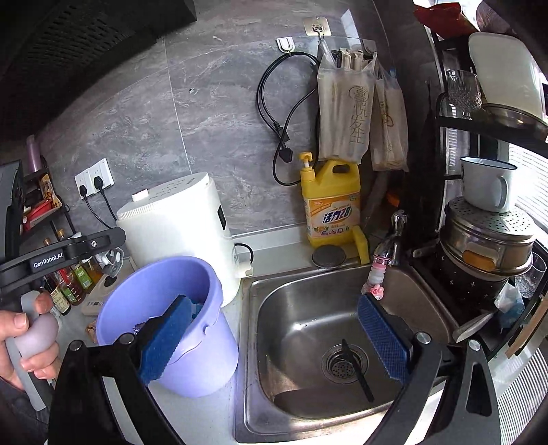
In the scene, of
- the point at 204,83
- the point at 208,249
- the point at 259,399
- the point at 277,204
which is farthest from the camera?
the point at 277,204

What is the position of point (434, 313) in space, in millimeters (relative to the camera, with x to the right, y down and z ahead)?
(302, 149, 291)

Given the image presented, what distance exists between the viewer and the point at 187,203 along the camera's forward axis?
31.0 centimetres

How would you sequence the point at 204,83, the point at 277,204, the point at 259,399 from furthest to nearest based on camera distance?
the point at 277,204 → the point at 204,83 → the point at 259,399

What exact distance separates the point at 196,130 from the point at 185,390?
1.739ft

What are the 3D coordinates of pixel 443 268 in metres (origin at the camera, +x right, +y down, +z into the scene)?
(0.328, 0.066, 0.306)

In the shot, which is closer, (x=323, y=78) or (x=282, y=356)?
(x=323, y=78)

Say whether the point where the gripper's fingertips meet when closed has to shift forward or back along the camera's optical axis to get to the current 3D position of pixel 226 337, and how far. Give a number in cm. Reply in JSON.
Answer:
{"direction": "forward", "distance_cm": 13.4}

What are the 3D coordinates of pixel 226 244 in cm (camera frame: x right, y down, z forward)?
(-9.4, 2.0, 41.2)

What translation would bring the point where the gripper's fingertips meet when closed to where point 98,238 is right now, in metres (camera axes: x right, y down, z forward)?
(-0.150, -0.034, 0.003)

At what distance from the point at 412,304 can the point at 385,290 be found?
0.085 meters

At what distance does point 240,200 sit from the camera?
1.766 ft

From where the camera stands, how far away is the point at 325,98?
0.374 meters

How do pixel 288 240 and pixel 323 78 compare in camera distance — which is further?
pixel 288 240

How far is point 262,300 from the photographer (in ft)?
1.389

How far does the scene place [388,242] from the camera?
34.1 centimetres

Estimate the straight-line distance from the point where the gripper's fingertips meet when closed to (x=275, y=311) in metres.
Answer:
0.341

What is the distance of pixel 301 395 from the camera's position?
348mm

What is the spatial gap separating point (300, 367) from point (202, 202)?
0.410m

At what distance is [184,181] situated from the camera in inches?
15.26

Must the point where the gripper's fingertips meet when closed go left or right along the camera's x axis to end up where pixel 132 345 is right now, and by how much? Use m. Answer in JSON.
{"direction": "left", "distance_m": 0.056}

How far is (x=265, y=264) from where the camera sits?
52.8 cm

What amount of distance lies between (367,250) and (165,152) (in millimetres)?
546

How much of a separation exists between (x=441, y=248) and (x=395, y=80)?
15.13 inches

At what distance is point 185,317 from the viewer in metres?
0.101

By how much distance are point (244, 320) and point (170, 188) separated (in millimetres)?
292

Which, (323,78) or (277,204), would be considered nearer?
(323,78)
